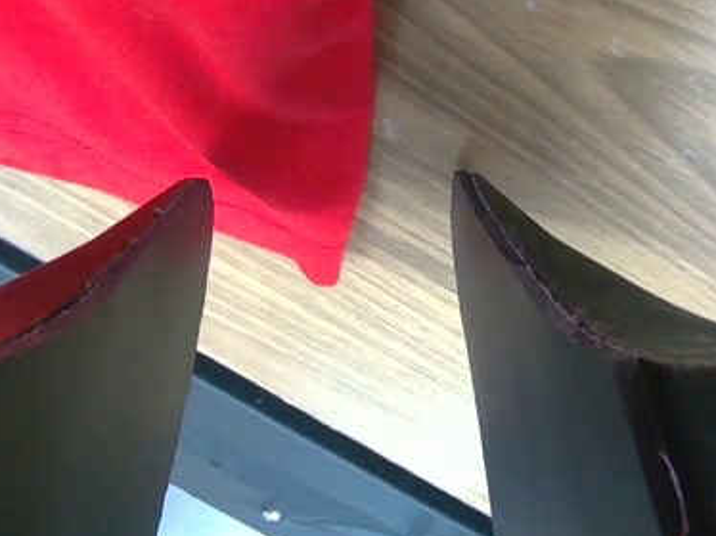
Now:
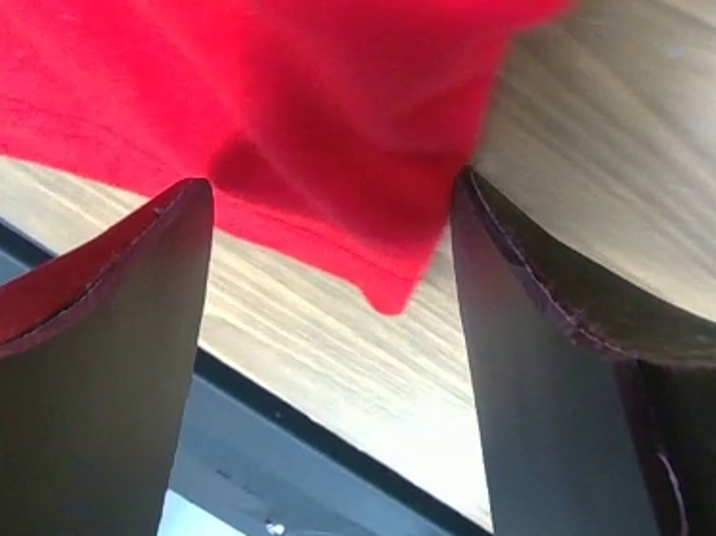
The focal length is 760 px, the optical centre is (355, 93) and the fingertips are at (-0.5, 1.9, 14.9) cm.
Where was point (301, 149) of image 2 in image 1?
[208, 127]
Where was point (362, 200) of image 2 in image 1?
[279, 174]
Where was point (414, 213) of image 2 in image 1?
[329, 183]
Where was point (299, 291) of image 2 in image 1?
[249, 272]
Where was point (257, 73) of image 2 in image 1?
[148, 55]
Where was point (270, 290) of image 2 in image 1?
[224, 273]
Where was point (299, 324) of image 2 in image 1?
[256, 305]
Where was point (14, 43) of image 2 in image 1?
out of view
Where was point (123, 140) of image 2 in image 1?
[59, 133]
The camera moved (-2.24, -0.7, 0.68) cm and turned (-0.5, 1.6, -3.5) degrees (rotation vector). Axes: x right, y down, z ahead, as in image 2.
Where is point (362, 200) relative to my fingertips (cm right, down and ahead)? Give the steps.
In image 1: (279, 174)
Lens distortion: small
With the camera's turn undone = (279, 174) rotated by (0.5, -1.6, 3.5) degrees = (253, 162)
Disparity in x = 253 − 362 = -109 px
Pixels from centre = 253 − 355 = -102 px
Depth = (focal length × move right − pixels from centre × move ahead) / disparity = (760 × (-2.24) − (-102) × 0.68) / (-109) = (-1702.4 − (-69.36)) / (-109) = -1633.04 / (-109) = 15.0 cm
Right of the camera = (x − centre x) × depth / focal length = (362 − 355) × 15.0 / 760 = 0.1 cm
Down from the camera = (y − centre y) × depth / focal length = (200 − 93) × 15.0 / 760 = 2.1 cm
Offset = (right, down, depth) − fingertips = (0.1, 2.1, 15.0) − (-0.5, 1.9, 14.9) = (0.6, 0.2, 0.1) cm
If I closed now, would that point be between the fingertips? yes
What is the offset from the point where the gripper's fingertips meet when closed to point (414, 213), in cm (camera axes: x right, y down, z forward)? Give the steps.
In image 1: (329, 183)
Lens distortion: small
With the camera's turn undone = (329, 183) rotated by (0.5, -1.6, 3.5) degrees = (303, 174)
Disparity in x = 303 − 414 = -111 px
Pixels from centre = 303 − 355 = -52 px
Depth = (focal length × move right − pixels from centre × move ahead) / disparity = (760 × (-2.24) − (-52) × 0.68) / (-111) = (-1702.4 − (-35.36)) / (-111) = -1667.04 / (-111) = 15.0 cm
Right of the camera = (x − centre x) × depth / focal length = (414 − 355) × 15.0 / 760 = 1.2 cm
Down from the camera = (y − centre y) × depth / focal length = (213 − 93) × 15.0 / 760 = 2.4 cm
Offset = (right, down, depth) − fingertips = (1.2, 2.4, 15.0) − (-0.5, 1.9, 14.9) = (1.7, 0.5, 0.1) cm
If I closed now, would that point be between the fingertips? yes
